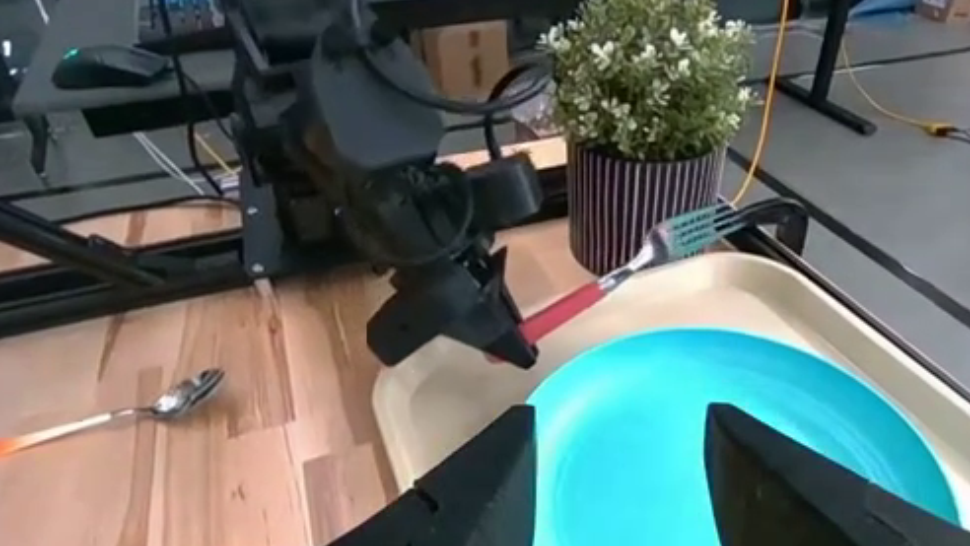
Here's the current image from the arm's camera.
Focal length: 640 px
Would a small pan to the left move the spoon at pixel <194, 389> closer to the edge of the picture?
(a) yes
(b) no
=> b
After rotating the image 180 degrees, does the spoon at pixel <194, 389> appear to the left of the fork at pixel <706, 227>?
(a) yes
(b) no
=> b
